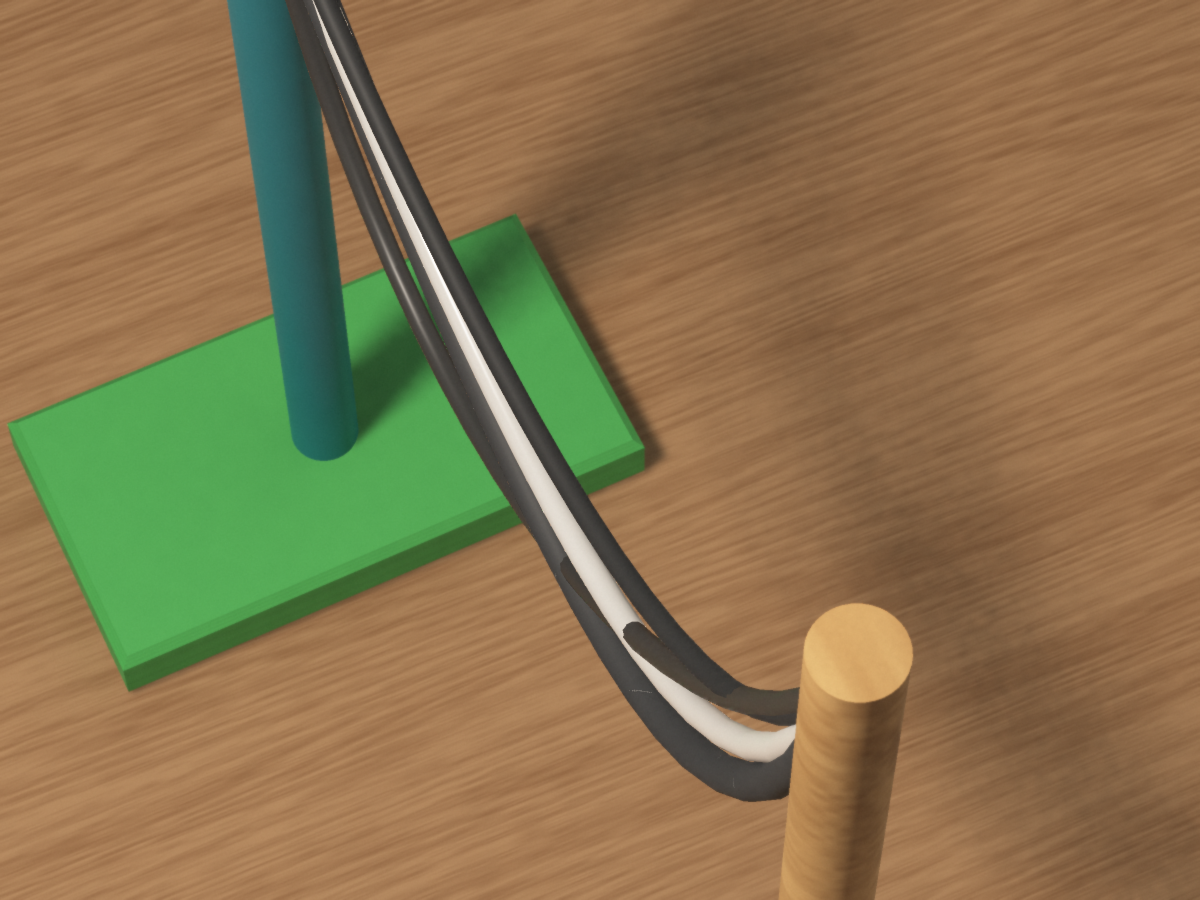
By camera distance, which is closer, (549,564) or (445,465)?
(549,564)

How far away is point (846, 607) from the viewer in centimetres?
53.6

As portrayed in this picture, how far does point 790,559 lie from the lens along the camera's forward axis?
0.904m

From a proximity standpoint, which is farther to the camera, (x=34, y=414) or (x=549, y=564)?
(x=34, y=414)

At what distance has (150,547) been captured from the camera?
88.9 cm

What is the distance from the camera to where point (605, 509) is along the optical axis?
2.985 ft

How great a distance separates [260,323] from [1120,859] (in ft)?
0.738

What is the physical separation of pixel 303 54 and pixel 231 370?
19.2 centimetres

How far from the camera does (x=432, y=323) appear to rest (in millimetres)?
735

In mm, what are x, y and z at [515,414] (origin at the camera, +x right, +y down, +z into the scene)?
(-14, -6, 678)

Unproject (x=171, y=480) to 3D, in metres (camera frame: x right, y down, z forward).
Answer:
(-0.094, 0.007, 0.896)

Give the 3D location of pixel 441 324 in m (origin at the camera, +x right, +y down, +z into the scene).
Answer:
(-0.027, -0.022, 0.704)

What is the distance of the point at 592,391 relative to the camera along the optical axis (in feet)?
2.974

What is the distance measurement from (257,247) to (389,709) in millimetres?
121

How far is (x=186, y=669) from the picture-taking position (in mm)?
892

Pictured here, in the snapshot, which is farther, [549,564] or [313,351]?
[313,351]

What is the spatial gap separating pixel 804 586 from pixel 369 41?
0.175 meters

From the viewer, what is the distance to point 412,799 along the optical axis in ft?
2.878

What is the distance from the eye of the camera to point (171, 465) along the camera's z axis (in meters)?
0.898

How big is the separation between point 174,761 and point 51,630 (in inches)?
1.67

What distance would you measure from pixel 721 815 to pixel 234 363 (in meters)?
0.150
